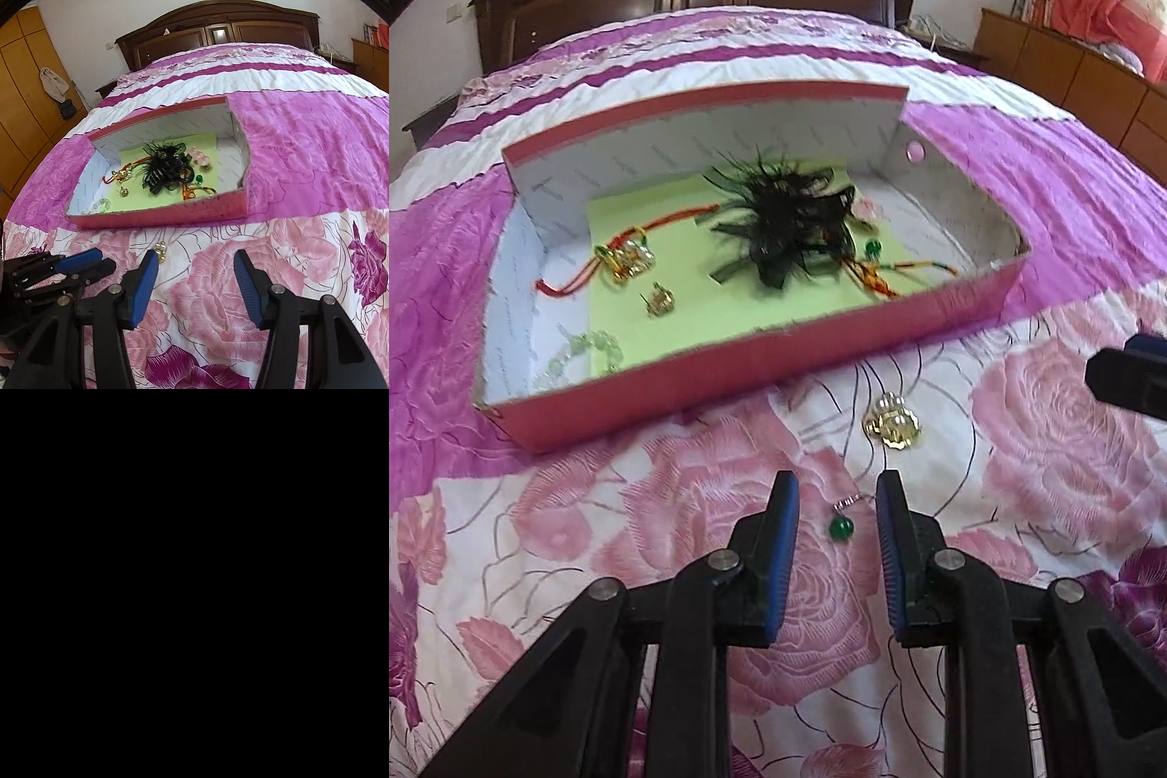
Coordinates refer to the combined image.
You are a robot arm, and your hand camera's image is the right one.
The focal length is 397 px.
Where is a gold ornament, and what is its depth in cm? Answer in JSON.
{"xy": [893, 422], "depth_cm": 17.2}
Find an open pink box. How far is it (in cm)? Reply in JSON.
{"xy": [713, 377], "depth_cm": 14.8}
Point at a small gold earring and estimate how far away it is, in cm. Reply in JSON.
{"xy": [659, 299], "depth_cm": 18.9}
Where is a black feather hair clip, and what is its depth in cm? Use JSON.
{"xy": [790, 215], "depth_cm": 19.2}
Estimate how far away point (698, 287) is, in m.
0.202
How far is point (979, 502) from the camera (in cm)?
15.4
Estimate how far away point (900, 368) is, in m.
0.188
